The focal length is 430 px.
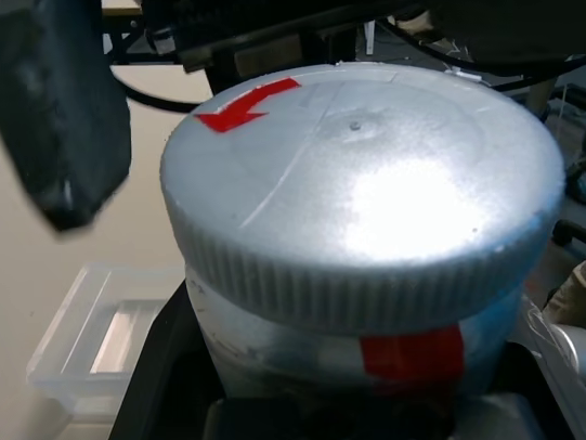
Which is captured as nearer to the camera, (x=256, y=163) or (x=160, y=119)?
(x=256, y=163)

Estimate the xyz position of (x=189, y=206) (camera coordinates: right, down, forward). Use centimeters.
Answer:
(-1.5, -0.2, 6.3)

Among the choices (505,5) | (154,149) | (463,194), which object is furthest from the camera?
(154,149)

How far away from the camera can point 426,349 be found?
61 millimetres

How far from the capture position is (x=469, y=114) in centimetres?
7.3

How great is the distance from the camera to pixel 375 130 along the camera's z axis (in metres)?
0.072

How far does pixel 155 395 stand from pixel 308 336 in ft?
0.105

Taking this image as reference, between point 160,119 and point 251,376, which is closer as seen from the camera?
point 251,376

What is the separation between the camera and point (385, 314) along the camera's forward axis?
5.7cm

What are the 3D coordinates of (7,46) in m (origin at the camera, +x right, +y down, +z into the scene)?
(-0.051, -0.031, 0.077)

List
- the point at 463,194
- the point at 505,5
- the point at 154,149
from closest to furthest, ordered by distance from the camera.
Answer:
the point at 463,194 → the point at 505,5 → the point at 154,149

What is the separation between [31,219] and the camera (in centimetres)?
39.6

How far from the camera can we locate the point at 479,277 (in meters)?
0.056

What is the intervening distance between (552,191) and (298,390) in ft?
0.158

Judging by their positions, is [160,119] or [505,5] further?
[160,119]

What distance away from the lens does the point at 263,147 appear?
0.230ft

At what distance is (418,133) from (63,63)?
68 mm

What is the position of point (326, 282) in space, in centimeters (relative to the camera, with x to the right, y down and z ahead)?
(0.4, 0.8, 5.5)

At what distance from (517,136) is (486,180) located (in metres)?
0.013

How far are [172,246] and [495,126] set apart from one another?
332 millimetres

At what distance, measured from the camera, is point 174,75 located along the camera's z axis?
0.721m

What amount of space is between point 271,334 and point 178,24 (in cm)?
10.8

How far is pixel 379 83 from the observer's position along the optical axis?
0.277 ft
